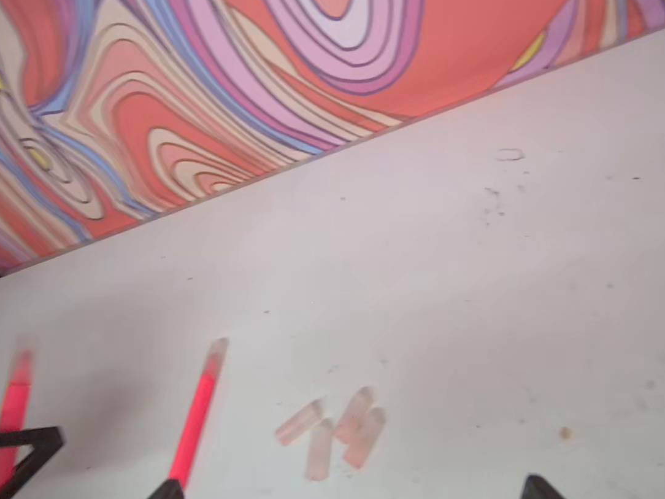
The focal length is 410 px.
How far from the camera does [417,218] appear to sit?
1.426 ft

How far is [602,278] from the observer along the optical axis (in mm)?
319

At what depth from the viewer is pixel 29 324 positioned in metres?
0.61

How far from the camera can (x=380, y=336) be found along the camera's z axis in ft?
1.20

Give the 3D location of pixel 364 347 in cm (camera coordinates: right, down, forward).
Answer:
(2.8, 8.3, 36.7)

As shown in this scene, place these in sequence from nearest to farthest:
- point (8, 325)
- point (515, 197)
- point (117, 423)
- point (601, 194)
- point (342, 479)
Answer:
point (342, 479) < point (601, 194) < point (515, 197) < point (117, 423) < point (8, 325)

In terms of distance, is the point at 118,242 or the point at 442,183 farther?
the point at 118,242

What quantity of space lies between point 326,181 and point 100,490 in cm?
39.0

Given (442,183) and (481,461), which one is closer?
(481,461)

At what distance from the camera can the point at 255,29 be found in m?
0.50

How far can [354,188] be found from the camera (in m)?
0.50

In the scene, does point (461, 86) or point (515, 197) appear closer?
point (515, 197)

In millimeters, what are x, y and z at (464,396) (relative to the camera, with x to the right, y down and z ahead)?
(101, 106, 307)

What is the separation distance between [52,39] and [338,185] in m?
0.38

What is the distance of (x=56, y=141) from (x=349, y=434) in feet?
1.86

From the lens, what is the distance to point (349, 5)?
48.5 cm

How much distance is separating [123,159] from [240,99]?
0.20m

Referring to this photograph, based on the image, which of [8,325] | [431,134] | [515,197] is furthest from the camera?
[8,325]

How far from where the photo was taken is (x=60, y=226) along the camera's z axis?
0.71m

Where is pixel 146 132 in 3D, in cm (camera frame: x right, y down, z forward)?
(-25.9, -15.3, 59.3)

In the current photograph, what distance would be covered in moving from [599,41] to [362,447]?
0.53 metres

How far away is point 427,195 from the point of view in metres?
0.45

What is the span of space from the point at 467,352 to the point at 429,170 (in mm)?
218
